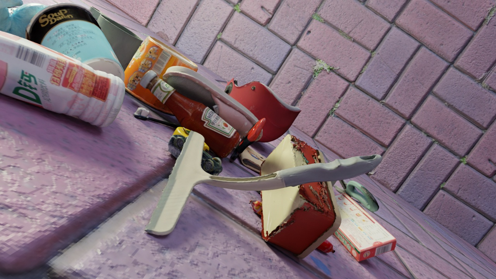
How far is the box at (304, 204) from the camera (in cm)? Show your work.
Opposite edges: (297, 138), (299, 257)
True size across the view ~ 16.8 cm
Size in pixels = sqrt((299 - 297)**2 + (257 - 138)**2) = 119 px
Focal length ~ 360 px
Depth = focal length * true size / size in pixels = 360 * 16.8 / 119 = 50.8 cm
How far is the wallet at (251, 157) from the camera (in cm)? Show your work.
Opposite edges: (238, 155), (260, 171)
True size across the view ~ 6.0 cm
Size in pixels = sqrt((260 - 238)**2 + (171 - 155)**2) = 27 px
Depth = focal length * true size / size in pixels = 360 * 6.0 / 27 = 80.0 cm
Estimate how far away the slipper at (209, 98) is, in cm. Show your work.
Opposite edges: (168, 68), (252, 128)
True size across the view ~ 21.1 cm
Size in pixels = sqrt((252 - 168)**2 + (128 - 68)**2) = 103 px
Depth = focal length * true size / size in pixels = 360 * 21.1 / 103 = 73.7 cm
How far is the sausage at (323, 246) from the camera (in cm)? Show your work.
Opposite edges: (249, 202), (334, 252)
True size across the view ~ 14.6 cm
Size in pixels = sqrt((334 - 249)**2 + (252 - 202)**2) = 99 px
Depth = focal length * true size / size in pixels = 360 * 14.6 / 99 = 53.1 cm
